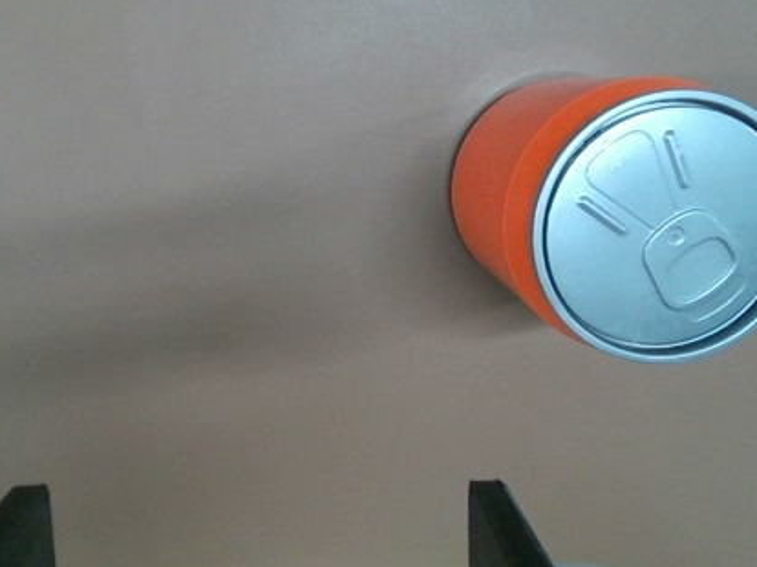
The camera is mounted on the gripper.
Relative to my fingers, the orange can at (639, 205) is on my right.
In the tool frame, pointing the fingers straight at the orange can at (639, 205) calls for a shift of 207 millimetres right and 48 millimetres up.
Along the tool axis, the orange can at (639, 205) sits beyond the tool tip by 255 millimetres.
